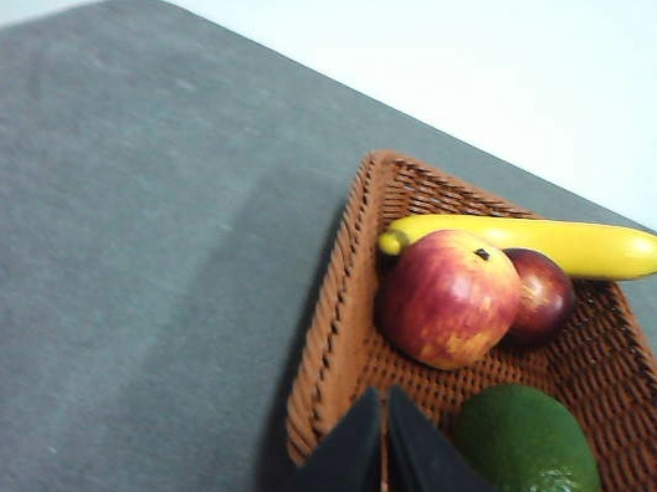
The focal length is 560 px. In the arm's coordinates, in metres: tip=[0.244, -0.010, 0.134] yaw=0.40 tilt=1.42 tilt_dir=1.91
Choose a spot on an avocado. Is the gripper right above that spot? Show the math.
Avocado: at (533, 460)
Spot straight below the gripper: below the picture
Offset right in the picture ≈ 0.087 m
Offset up in the picture ≈ 0.062 m
Picture right, in the arm's axes = (cos(yaw), sin(yaw)) = (cos(0.40), sin(0.40)) = (0.921, 0.389)
Picture up, in the arm's axes = (-sin(yaw), cos(yaw)) = (-0.389, 0.921)
Move = offset right × picture right + offset up × picture up = 0.087 × (0.921, 0.389) + 0.062 × (-0.389, 0.921) = (0.056, 0.091) m
Goal = tip + move = (0.244, -0.010) + (0.056, 0.091) = (0.300, 0.081) m
Distance to move = √(0.056² + 0.091²) = 0.107 m
Lined up (within 0.02 m)? 0.107 ≥ 0.02, so no
